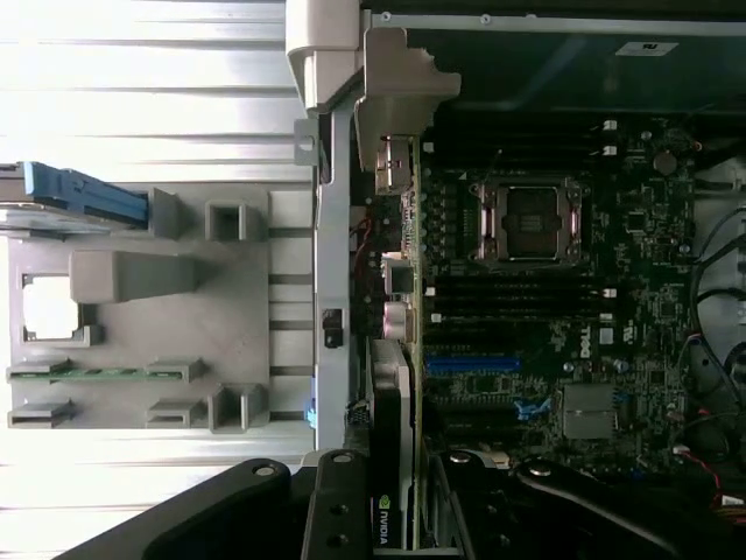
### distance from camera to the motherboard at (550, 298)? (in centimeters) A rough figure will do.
38 centimeters

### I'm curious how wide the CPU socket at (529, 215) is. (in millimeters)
84 millimeters

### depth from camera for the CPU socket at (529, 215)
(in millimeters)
378 millimeters

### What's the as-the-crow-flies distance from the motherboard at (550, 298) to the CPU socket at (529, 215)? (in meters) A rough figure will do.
0.07 meters

